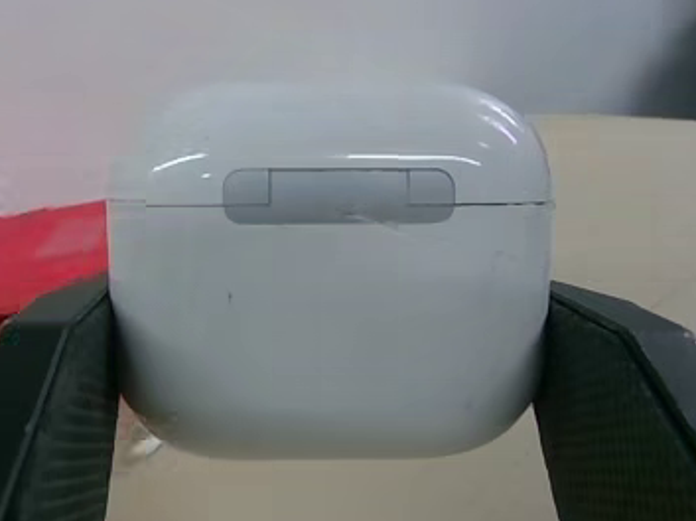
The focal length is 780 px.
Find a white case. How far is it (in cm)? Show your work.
Location: (332, 249)
Opposite edges: (111, 271), (549, 271)
Span in pixels = 549 − 111 = 438 px
Real span ≈ 5.0 cm
Depth = focal length × real span ÷ span in pixels = 780 × 5.0 ÷ 438 = 8.9 cm
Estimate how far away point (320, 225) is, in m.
0.085
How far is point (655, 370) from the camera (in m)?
0.071
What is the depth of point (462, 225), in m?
0.085
